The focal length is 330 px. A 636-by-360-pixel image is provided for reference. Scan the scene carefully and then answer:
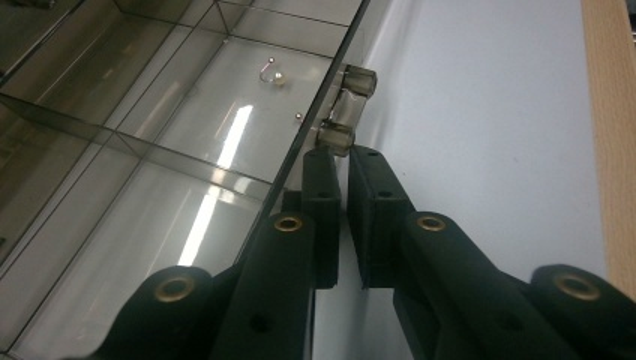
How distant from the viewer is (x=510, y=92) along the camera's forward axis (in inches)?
5.05

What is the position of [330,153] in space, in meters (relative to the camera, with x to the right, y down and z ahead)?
(0.004, -0.008, 0.096)

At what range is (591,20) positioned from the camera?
0.466 ft

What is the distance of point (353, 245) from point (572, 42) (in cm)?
13.1

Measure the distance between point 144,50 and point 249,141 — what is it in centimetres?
8.1

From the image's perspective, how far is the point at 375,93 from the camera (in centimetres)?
13.4

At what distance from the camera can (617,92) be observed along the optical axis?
126 millimetres

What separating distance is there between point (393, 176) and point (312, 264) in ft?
0.11

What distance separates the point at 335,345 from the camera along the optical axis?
94mm

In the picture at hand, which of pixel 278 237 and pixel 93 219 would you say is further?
pixel 93 219

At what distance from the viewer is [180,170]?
0.13 meters

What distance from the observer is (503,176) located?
0.370 feet

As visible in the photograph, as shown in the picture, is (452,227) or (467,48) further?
(467,48)

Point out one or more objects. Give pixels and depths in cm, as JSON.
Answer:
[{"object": "hooked earring", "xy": [272, 77], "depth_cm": 14.4}, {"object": "drawer handle", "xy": [345, 110], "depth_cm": 10.8}]

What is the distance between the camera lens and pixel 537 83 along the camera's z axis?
12.9 centimetres

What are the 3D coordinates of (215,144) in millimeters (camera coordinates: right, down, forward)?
(-41, -14, 130)

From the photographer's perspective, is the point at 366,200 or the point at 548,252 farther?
the point at 548,252

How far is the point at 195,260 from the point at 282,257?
6.0cm
